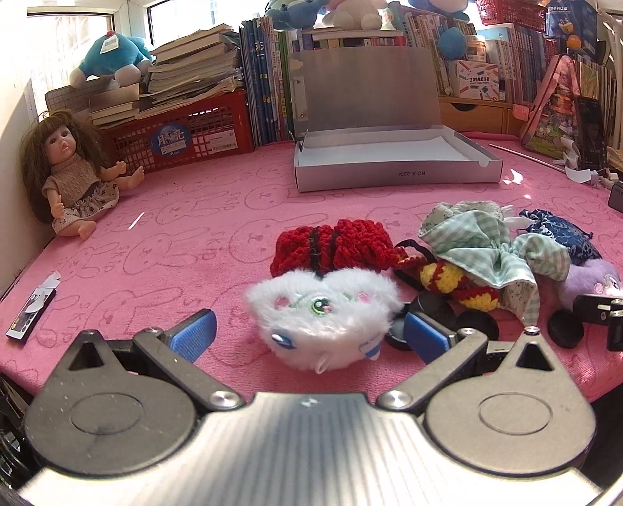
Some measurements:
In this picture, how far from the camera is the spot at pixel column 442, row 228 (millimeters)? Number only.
194
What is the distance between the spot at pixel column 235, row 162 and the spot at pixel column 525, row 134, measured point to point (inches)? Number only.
25.0
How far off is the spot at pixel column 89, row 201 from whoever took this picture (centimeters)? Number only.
41.2
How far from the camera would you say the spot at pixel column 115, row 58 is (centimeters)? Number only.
42.3
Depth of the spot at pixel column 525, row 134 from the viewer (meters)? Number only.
0.485
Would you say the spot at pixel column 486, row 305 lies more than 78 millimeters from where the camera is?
Yes
